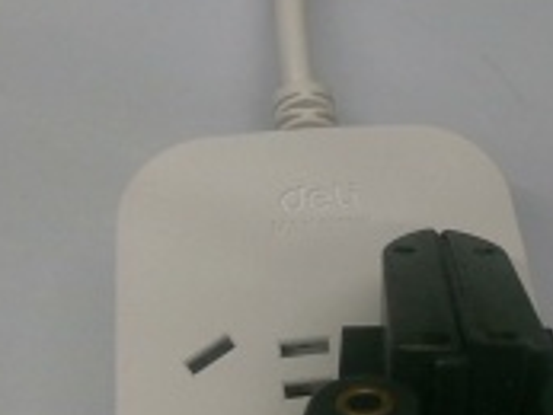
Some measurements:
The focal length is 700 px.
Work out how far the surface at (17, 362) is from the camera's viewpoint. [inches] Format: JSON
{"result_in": 5.5}
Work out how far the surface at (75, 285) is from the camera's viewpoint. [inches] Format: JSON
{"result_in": 5.8}
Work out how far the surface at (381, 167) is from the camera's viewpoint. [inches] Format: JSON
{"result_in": 4.8}
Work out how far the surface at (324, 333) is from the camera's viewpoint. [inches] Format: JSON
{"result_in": 4.2}
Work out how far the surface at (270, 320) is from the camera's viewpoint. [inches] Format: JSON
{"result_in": 4.3}
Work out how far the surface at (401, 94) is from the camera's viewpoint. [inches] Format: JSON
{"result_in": 6.7}
